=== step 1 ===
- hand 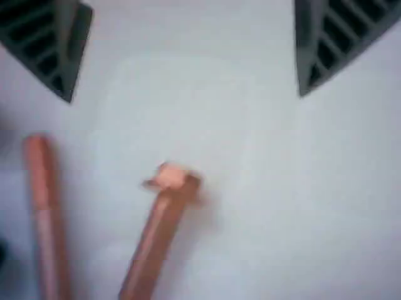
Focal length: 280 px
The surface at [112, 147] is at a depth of 20.6 centimeters.
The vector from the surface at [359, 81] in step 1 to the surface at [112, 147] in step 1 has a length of 17.6 centimeters.
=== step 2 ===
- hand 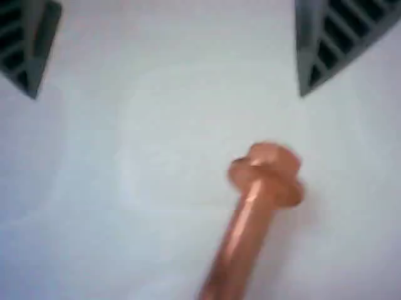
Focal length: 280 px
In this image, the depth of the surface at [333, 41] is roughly 7.1 centimeters.
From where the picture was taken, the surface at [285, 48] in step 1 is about 18.6 centimeters away.
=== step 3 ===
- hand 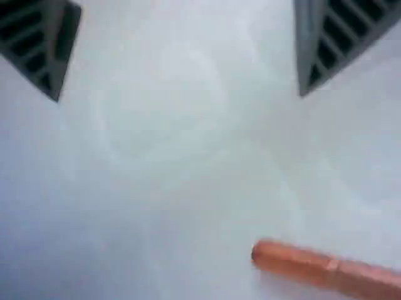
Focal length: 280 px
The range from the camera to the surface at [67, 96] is 18.2 centimeters.
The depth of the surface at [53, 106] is 18.4 centimeters.
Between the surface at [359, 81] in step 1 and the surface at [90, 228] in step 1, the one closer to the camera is the surface at [359, 81] in step 1.
